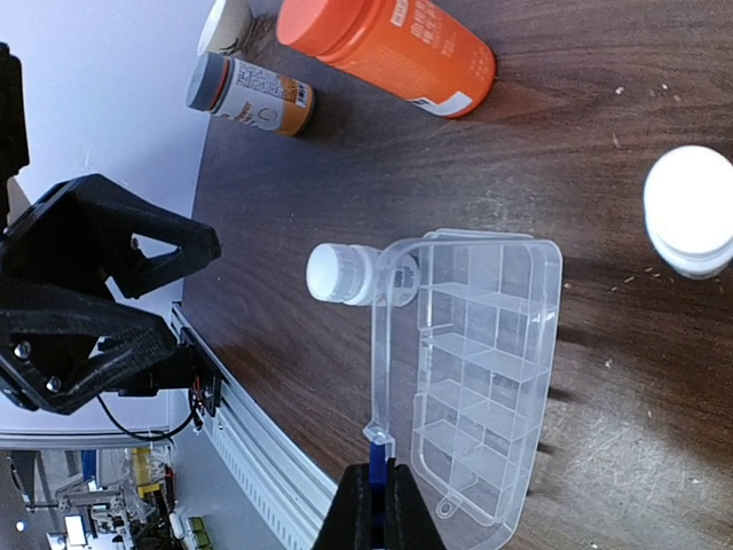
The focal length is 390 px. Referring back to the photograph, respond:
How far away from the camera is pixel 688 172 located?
7.3 cm

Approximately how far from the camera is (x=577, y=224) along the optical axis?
0.153 meters

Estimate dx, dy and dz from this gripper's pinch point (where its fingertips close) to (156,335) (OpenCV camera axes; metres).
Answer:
(-0.072, -0.034, 0.020)

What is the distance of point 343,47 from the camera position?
0.145m

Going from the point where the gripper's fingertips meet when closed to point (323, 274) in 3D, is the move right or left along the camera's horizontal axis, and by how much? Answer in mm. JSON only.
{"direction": "left", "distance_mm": 26}

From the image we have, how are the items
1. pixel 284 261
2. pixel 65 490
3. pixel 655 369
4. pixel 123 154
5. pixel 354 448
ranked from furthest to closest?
pixel 65 490 > pixel 123 154 > pixel 284 261 > pixel 354 448 > pixel 655 369

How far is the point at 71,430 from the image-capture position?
1.874 feet

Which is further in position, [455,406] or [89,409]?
[89,409]

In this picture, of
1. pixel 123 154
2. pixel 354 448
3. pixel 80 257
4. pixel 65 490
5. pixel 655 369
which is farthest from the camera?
pixel 65 490

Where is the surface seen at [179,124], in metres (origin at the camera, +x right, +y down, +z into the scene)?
(-0.358, -0.274, 0.625)

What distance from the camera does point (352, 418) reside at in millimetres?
259

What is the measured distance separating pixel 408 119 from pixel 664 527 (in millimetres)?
262

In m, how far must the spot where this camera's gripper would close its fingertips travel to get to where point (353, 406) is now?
0.171

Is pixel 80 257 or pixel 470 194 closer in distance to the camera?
pixel 80 257

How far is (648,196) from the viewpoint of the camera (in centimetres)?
8.3

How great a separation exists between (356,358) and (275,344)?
0.397 ft

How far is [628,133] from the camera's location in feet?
0.441

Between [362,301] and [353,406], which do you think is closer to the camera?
[362,301]

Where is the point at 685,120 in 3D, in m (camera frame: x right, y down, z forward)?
(0.127, -0.061, 0.114)

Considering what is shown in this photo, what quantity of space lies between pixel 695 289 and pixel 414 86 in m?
0.155

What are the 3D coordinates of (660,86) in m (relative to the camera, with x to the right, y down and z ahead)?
(0.123, -0.079, 0.121)

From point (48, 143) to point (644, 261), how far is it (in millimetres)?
787

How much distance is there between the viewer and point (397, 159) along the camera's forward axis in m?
0.242

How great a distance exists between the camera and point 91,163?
1.777 ft

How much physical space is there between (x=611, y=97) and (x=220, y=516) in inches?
25.12

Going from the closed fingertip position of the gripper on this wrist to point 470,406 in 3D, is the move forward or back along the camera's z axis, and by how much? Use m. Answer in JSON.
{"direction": "forward", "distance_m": 0.073}

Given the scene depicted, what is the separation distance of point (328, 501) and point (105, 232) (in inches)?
9.97
